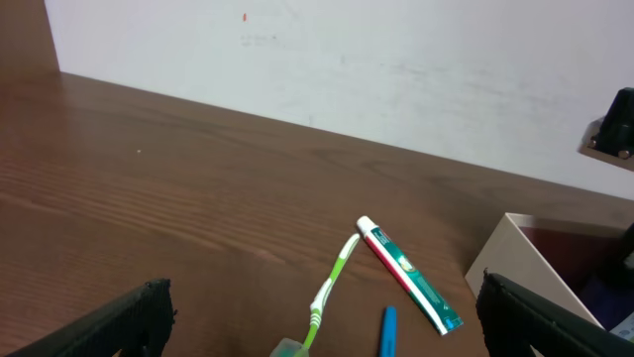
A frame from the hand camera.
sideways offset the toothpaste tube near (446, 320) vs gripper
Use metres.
About 0.115 metres right, I think.
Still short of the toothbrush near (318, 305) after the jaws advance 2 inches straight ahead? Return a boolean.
True
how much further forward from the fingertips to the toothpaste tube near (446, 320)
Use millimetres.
About 133 millimetres.
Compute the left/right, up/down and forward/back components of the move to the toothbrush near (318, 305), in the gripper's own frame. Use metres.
Shift 0.001 metres left, 0.147 metres down and 0.130 metres forward.
